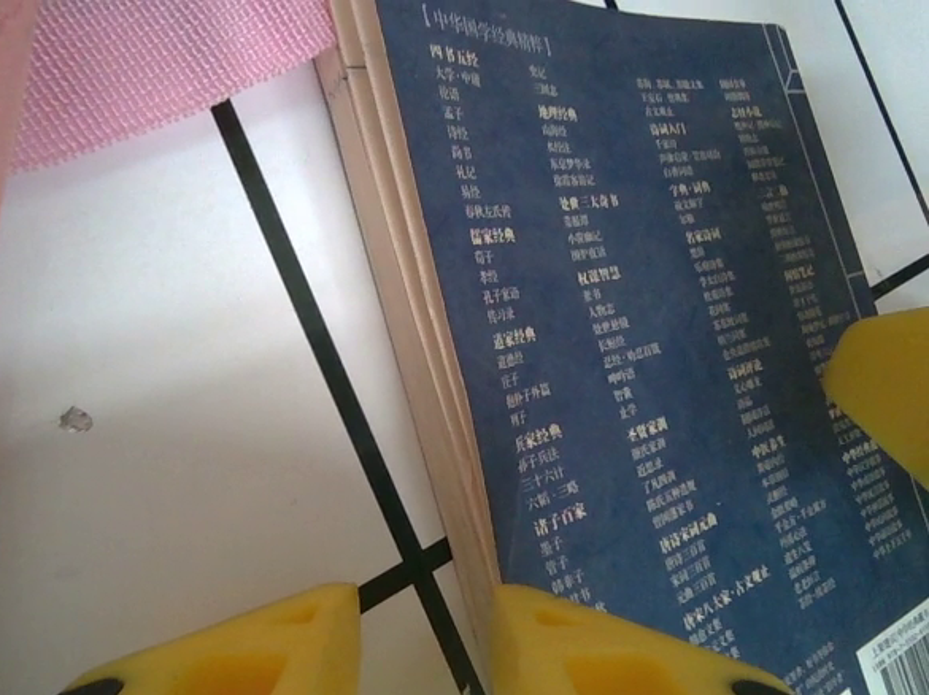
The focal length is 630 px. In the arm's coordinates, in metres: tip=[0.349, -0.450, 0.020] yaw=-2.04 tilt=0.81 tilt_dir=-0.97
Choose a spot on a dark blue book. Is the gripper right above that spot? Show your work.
Dark blue book: at (658, 318)
Spot straight below the gripper: (406, 607)
Error right in the image ≈ 0.048 m
Error up in the image ≈ 0.053 m
Image right, in the arm's axes = (cos(yaw), sin(yaw)) = (cos(-2.04), sin(-2.04)) = (-0.452, -0.892)
Image up, in the arm's axes = (-sin(yaw), cos(yaw)) = (0.892, -0.452)
Move = error right × image right + error up × image up = 0.048 × (-0.452, -0.892) + 0.053 × (0.892, -0.452) = (0.026, -0.067) m
Target = tip + move = (0.349, -0.450) + (0.026, -0.067) = (0.375, -0.517) m
Length of the move = √(0.026² + (-0.067)²) = 0.072 m
Lined up (within 0.02 m)? 0.072 ≥ 0.02, so no
